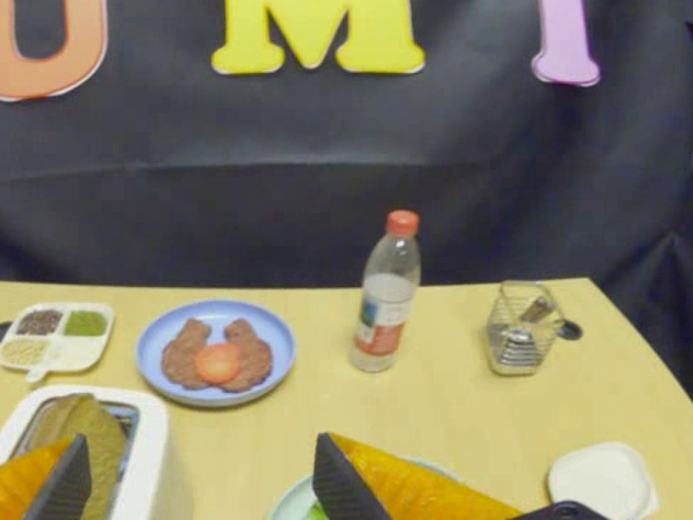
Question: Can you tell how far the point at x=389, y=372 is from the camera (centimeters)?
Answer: Looks like 60.8 centimeters.

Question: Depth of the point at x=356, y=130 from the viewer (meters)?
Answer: Roughly 0.785 meters.

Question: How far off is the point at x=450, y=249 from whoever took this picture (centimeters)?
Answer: The depth is 93.6 centimeters.

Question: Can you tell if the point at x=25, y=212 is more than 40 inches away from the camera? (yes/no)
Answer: No

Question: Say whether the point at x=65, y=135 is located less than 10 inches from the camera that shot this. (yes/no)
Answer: No

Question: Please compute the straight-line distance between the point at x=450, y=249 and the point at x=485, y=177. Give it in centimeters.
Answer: Close to 17.9 centimeters.

